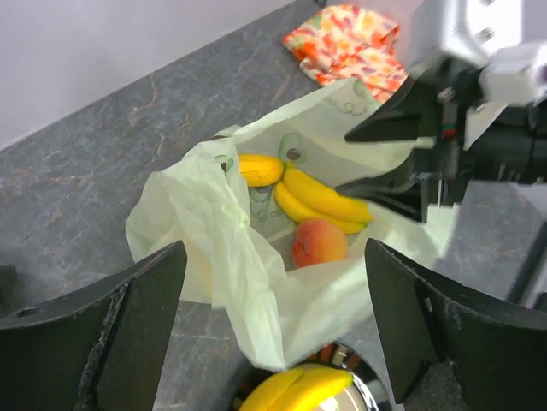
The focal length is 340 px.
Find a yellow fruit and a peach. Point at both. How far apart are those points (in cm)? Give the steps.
Yellow fruit: pixel (261, 170), depth ≈ 49.2 cm
Peach: pixel (320, 241), depth ≈ 45.8 cm
Offset in the image plane ≈ 13.0 cm
Depth offset = 49.2 − 45.8 = 3.4 cm
Straight-line distance = √(offset in the image plane² + depth offset²) = √(13.0² + 3.4²) = 13.4 cm
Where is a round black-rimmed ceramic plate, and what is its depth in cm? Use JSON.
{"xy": [365, 394], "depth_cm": 44.1}
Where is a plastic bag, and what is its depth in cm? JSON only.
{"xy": [285, 312], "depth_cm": 27.8}
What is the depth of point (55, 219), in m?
0.435
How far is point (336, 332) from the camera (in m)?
0.255
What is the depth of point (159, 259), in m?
0.117
